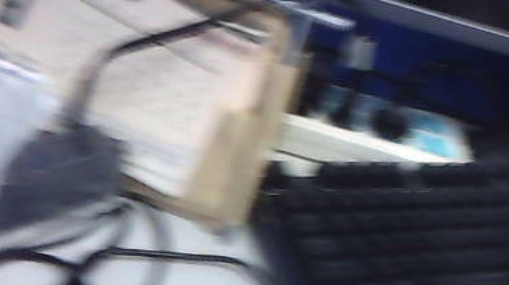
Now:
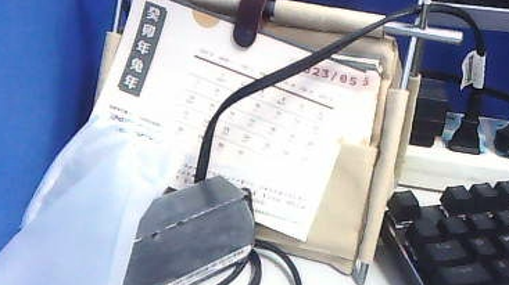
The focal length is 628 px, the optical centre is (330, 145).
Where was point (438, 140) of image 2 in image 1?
[320, 112]
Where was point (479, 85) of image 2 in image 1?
[363, 67]
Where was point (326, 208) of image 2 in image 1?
[201, 169]
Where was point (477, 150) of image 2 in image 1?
[356, 126]
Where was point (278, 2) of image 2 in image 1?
out of view
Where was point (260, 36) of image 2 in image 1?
out of view
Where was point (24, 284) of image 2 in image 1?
out of view
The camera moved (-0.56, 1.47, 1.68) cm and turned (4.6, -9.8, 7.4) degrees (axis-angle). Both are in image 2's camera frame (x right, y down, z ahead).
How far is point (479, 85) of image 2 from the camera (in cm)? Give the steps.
Same point in image 1: (363, 67)
Lens distortion: small
With the camera's turn undone = (363, 67) rotated by (-4.6, 9.8, -7.4) degrees = (465, 106)
Shift in y = 106 - 85 = 21 px
Pixels from centre = 106 - 145 = -39 px
Depth = (focal length × move down - pixels from centre × move ahead) / shift = (628 × 1.47 - (-39) × 1.68) / 21 = (923.16 - (-65.52)) / 21 = 988.68 / 21 = 47.1 cm
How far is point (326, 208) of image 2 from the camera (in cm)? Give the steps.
Same point in image 1: (201, 169)
Lens distortion: small
With the camera's turn undone = (201, 169) rotated by (-4.6, 9.8, -7.4) degrees = (317, 228)
Shift in y = 228 - 208 = 20 px
Pixels from centre = 228 - 145 = 83 px
Depth = (focal length × move down - pixels from centre × move ahead) / shift = (628 × 1.47 - 83 × 1.68) / 20 = (923.16 - 139.44) / 20 = 783.72 / 20 = 39.2 cm
